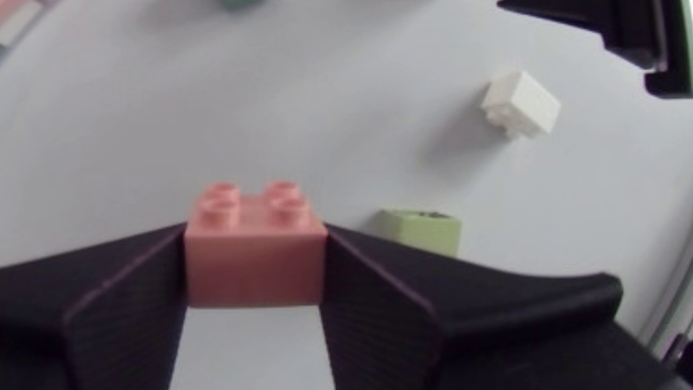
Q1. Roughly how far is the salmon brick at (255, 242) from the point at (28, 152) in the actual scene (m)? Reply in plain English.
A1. They're about 0.171 m apart.

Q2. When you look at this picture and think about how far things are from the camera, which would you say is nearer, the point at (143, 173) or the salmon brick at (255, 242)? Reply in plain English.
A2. The salmon brick at (255, 242) is closer.

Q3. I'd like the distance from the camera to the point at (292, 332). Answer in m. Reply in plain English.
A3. About 0.215 m from the camera.

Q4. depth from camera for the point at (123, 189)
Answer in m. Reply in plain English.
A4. Looks like 0.188 m.

